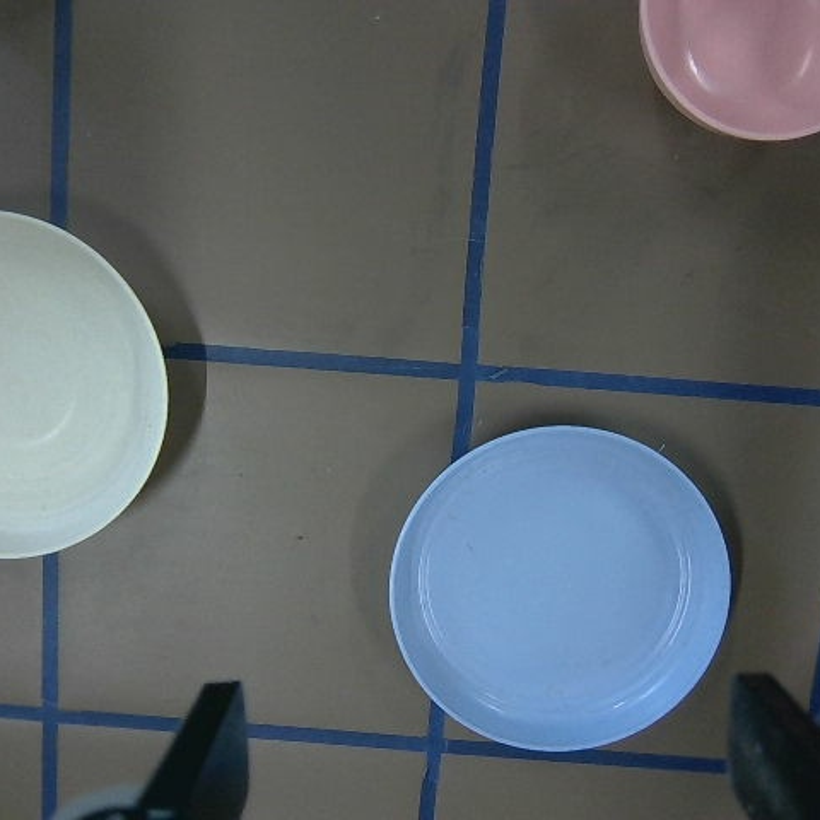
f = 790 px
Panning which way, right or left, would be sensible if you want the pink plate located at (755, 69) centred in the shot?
right

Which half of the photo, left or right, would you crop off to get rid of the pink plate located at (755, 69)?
right

